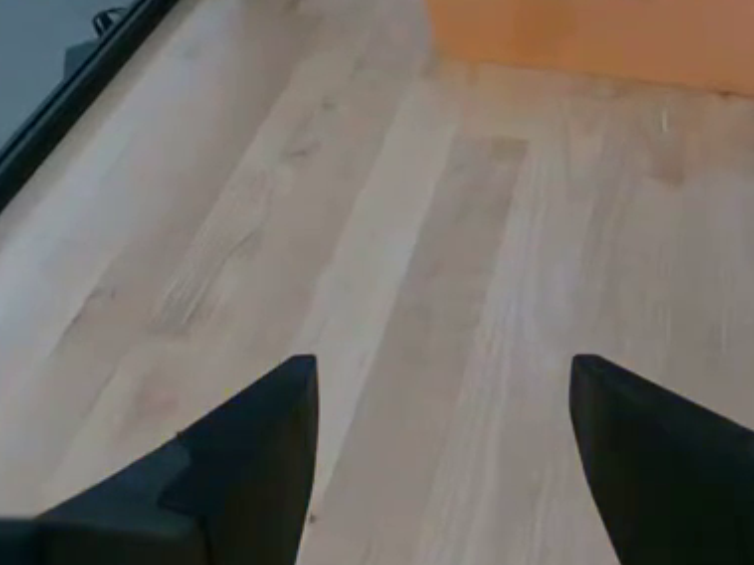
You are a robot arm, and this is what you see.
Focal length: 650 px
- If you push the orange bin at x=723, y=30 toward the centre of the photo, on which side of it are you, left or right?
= right
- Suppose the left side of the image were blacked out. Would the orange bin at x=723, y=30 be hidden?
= no
